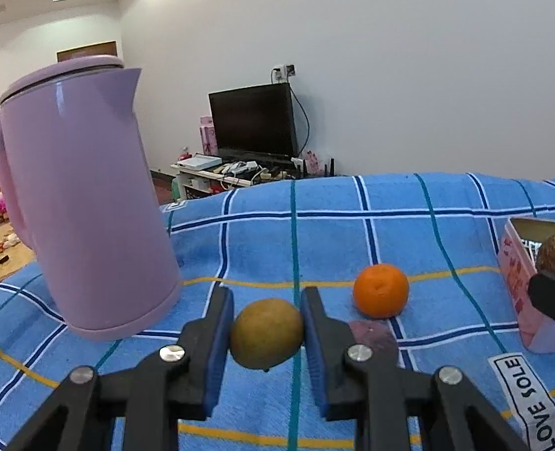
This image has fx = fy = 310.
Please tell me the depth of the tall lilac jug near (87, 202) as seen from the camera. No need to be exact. 0.19 metres
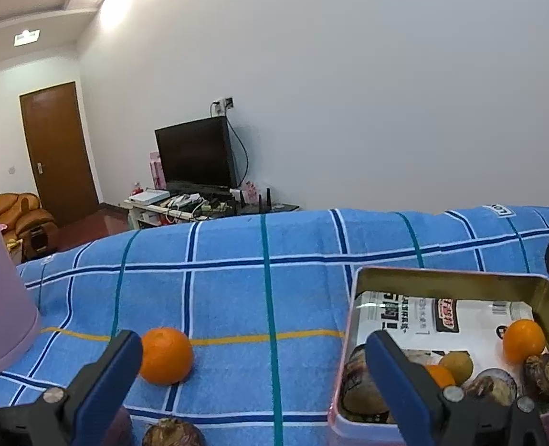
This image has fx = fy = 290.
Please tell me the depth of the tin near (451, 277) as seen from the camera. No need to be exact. 0.22 metres
